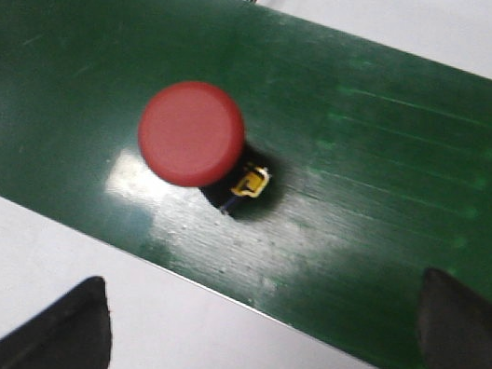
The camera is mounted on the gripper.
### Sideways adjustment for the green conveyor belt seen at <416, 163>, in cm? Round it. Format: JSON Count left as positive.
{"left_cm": -7}

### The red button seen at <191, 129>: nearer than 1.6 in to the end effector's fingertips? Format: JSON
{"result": false}

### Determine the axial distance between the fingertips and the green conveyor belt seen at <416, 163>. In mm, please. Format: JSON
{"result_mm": 115}

